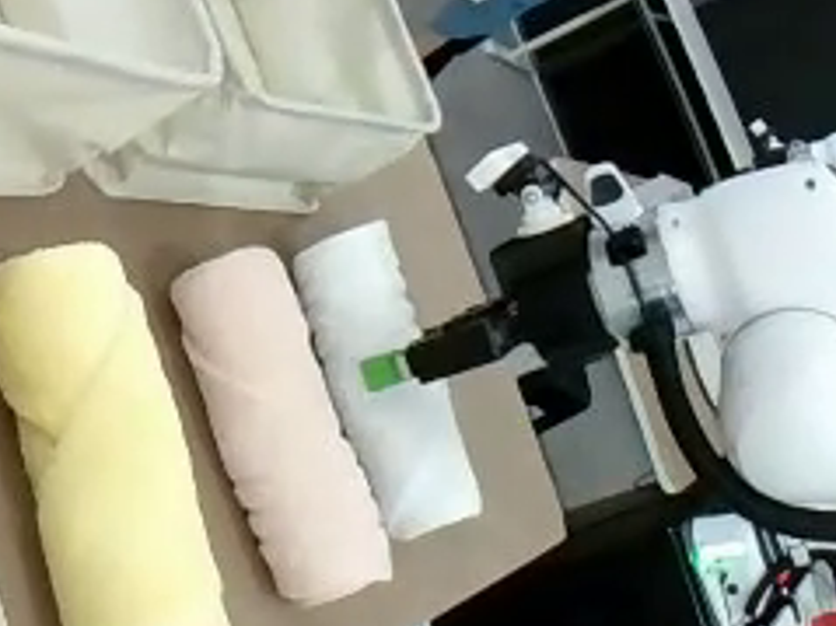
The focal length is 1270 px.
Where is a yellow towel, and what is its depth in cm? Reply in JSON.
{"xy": [71, 344], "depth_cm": 58.6}
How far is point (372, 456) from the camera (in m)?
0.868
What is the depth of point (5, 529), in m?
0.594
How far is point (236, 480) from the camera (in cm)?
76.2
